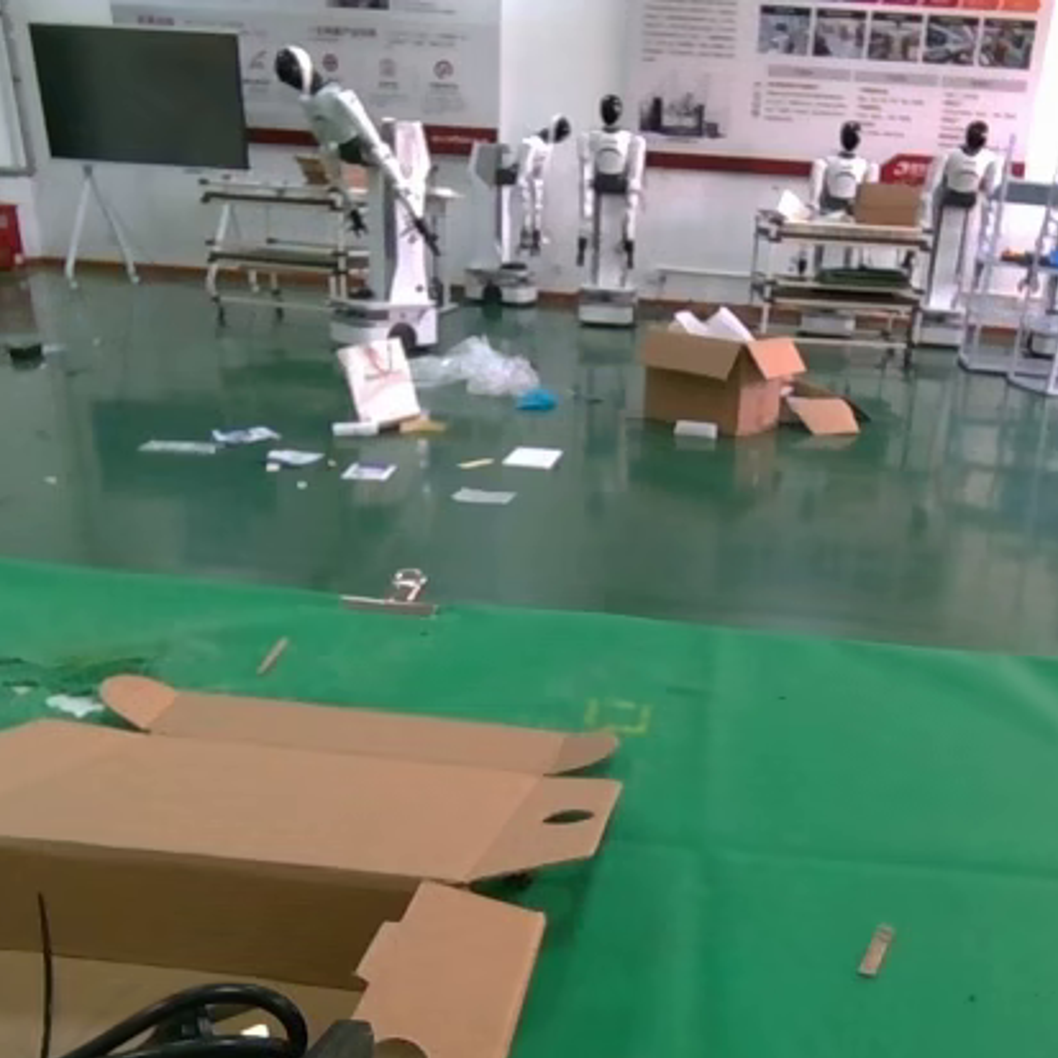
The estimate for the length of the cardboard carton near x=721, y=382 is 0.57 m.
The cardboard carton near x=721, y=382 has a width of 0.37 m.
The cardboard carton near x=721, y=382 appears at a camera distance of 4.14 m.
